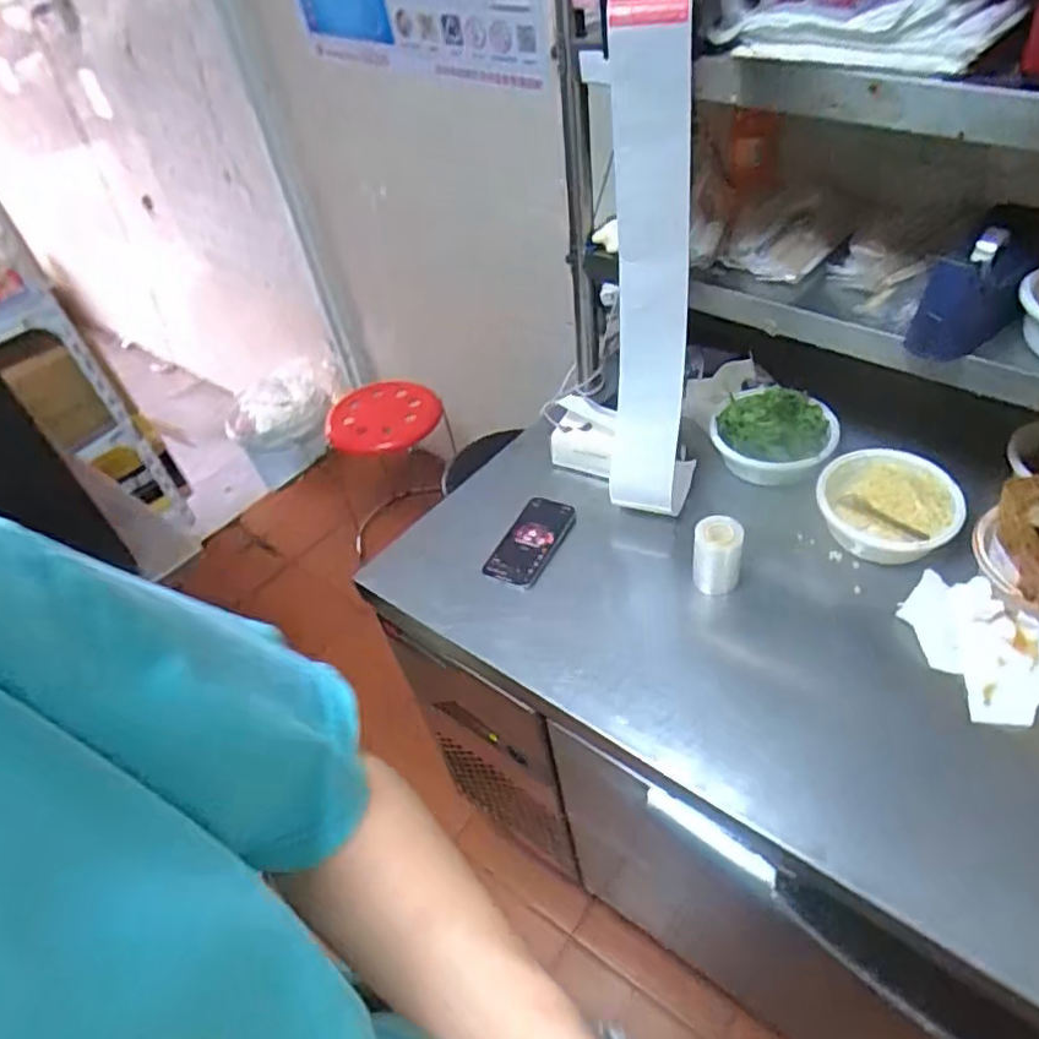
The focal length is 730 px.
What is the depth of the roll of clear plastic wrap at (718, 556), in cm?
85.7
